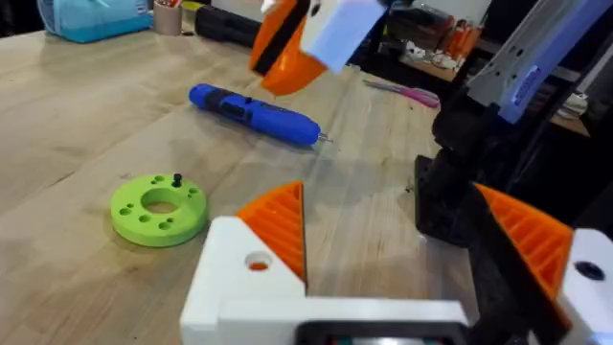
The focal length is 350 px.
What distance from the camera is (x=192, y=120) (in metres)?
0.517

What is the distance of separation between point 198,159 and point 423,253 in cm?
30.0

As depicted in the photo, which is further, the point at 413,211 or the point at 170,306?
the point at 413,211

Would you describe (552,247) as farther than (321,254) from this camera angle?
No

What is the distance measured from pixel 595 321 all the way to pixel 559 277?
1.8 centimetres

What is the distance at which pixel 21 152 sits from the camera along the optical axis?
1.222 ft

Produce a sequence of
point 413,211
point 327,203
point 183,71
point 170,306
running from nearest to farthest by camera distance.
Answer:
point 170,306
point 327,203
point 413,211
point 183,71

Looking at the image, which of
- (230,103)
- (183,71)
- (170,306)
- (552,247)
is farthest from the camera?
(183,71)

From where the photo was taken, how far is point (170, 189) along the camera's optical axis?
359 mm

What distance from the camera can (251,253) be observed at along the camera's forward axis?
11.1cm

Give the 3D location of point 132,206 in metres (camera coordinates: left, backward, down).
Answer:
(0.163, -0.332, 0.029)

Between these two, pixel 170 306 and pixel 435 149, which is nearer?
pixel 170 306

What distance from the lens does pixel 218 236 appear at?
118 mm

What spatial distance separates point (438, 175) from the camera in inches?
18.90

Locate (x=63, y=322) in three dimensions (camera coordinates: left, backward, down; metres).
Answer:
(0.172, -0.250, 0.105)

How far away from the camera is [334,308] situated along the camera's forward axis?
0.286 ft

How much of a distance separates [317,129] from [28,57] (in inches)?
18.11

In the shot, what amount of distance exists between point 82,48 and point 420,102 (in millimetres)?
733

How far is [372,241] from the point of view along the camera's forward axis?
16.07 inches

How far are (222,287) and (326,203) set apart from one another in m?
0.348

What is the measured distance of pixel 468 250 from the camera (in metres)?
0.442

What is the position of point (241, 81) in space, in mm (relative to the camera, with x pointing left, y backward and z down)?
(121, -681, -184)

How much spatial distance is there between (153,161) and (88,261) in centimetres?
15.5
